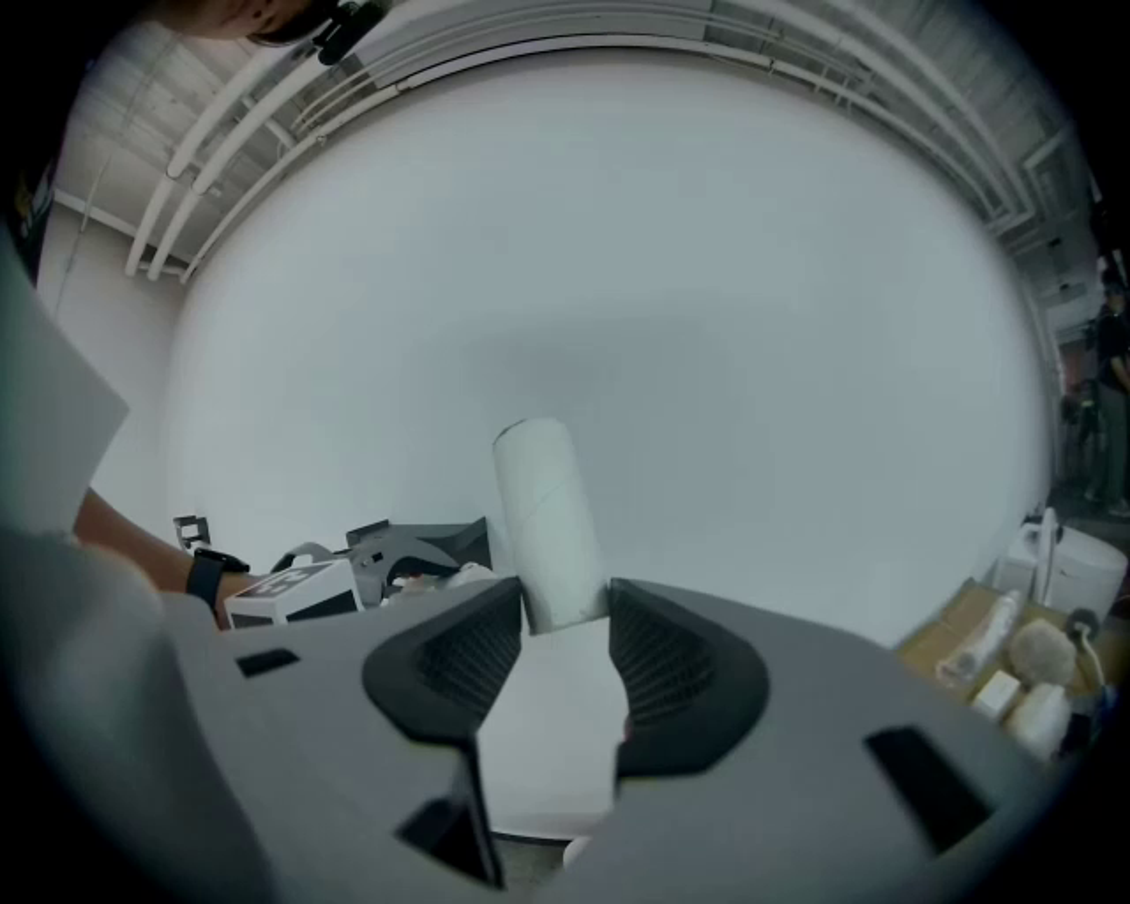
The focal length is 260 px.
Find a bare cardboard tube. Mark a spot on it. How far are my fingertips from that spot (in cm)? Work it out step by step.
Where the fingertips would meet: at (547, 571), depth: about 10.7 cm
Bare cardboard tube: at (544, 514), depth: about 11.3 cm
Forward = object depth - fingertip depth = 11.3 - 10.7 = 0.6 cm
Right of the fingertips: about -0.1 cm
Down from the fingertips: about -2.4 cm
Straight-line distance = sqrt(forward^2 + right^2 + down^2) = sqrt(0.6^2 + (-0.1)^2 + (-2.4)^2) = 2.5 cm
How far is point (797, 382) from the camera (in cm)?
30.9
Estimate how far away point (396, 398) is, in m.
0.36
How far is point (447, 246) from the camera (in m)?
0.36
